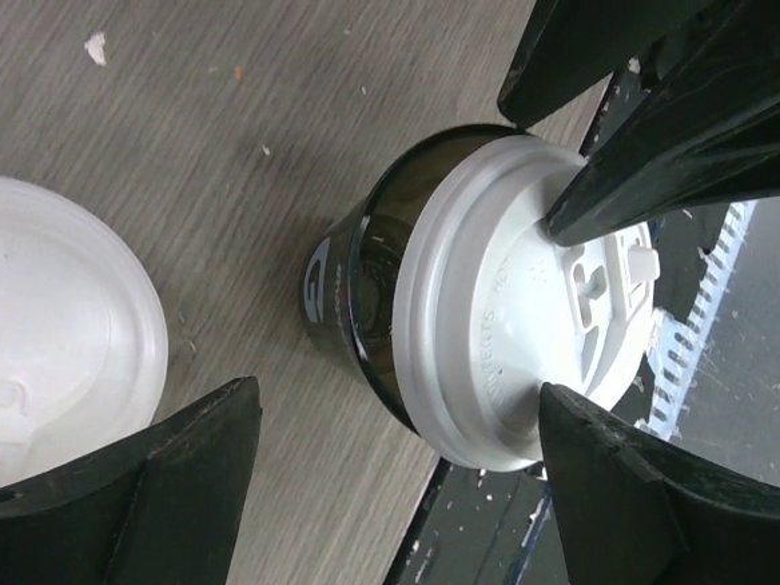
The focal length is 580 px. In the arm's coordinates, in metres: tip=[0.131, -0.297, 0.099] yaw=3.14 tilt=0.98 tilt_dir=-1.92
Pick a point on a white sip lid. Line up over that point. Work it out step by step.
White sip lid: at (522, 310)
Spot straight below the gripper: (397, 393)
Gap right in the image ≈ 0.023 m
Gap up in the image ≈ 0.020 m
Image right, in the arm's axes = (cos(yaw), sin(yaw)) = (cos(3.14), sin(3.14)) = (-1.000, 0.002)
Image up, in the arm's axes = (-sin(yaw), cos(yaw)) = (-0.002, -1.000)
Move = gap right × image right + gap up × image up = 0.023 × (-1.000, 0.002) + 0.020 × (-0.002, -1.000) = (-0.023, -0.020) m
Target = tip + move = (0.131, -0.297) + (-0.023, -0.020) = (0.108, -0.317) m
Length of the move = √((-0.023)² + (-0.020)²) = 0.030 m
Lined up before moving (within 0.02 m)? 0.030 ≥ 0.02, so no
